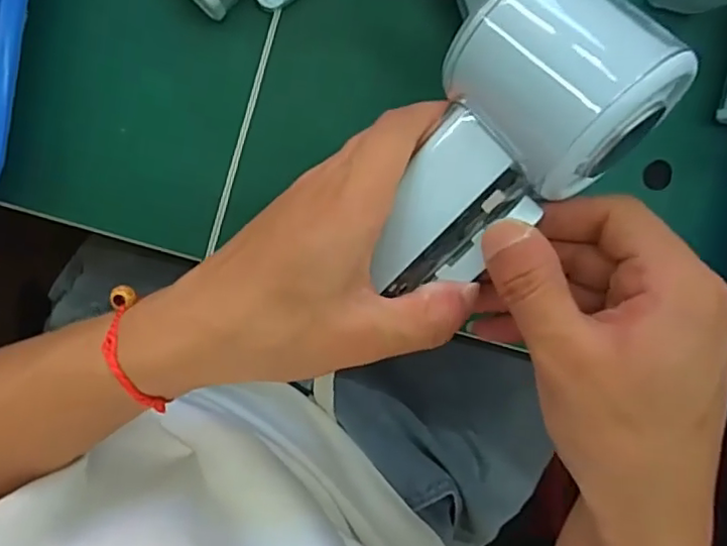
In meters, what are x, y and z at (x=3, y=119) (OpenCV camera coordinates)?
(-0.151, -0.064, 0.246)

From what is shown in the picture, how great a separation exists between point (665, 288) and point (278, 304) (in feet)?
0.395

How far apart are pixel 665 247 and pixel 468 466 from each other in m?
0.268

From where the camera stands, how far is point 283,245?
8.12 inches

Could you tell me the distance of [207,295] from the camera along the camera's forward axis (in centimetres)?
21.4

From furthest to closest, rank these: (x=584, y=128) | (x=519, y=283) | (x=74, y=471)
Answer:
1. (x=74, y=471)
2. (x=519, y=283)
3. (x=584, y=128)

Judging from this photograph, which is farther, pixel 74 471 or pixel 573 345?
pixel 74 471

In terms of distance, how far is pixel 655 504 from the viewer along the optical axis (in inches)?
7.53

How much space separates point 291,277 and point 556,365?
3.52 inches

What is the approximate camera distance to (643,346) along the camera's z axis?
0.183 meters

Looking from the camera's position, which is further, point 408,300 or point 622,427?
point 408,300

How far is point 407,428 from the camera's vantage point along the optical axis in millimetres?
391

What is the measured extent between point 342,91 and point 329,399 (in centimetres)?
17.8

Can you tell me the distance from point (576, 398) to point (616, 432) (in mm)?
15

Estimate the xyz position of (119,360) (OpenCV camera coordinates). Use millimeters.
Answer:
(-88, 32, 212)

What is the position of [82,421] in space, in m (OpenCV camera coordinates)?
(-0.131, 0.069, 0.271)

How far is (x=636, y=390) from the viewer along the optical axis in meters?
0.183

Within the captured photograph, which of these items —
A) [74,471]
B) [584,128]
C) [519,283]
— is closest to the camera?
[584,128]

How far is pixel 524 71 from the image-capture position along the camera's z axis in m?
0.188

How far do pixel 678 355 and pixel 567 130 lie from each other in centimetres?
7.4

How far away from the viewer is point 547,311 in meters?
0.196

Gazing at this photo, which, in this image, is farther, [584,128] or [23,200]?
[23,200]

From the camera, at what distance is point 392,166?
0.214 metres
